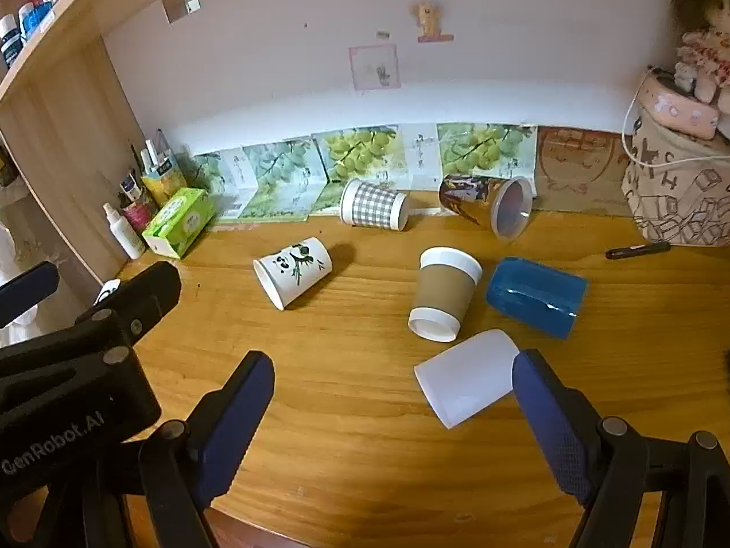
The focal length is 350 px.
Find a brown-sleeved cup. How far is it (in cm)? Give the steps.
Position in the image: (442, 293)
Opposite edges: (434, 341), (454, 248)
Size in the image = sqrt((454 - 434)^2 + (341 - 248)^2) = 95 px
Actual size ≈ 10.1 cm
Distance from the camera = focal length * actual size / size in the image = 350 * 10.1 / 95 = 37.2 cm
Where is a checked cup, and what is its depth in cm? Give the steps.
Position in the image: (375, 205)
Opposite edges: (340, 198), (409, 215)
Size in the image = sqrt((409 - 340)^2 + (215 - 198)^2) = 71 px
Actual size ≈ 9.8 cm
Distance from the camera = focal length * actual size / size in the image = 350 * 9.8 / 71 = 48.3 cm
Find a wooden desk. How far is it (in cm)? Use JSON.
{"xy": [332, 456], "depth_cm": 30.2}
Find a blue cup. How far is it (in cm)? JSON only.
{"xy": [536, 297], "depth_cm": 33.4}
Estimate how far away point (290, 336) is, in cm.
40.9
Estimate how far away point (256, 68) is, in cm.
48.4
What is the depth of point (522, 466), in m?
0.268
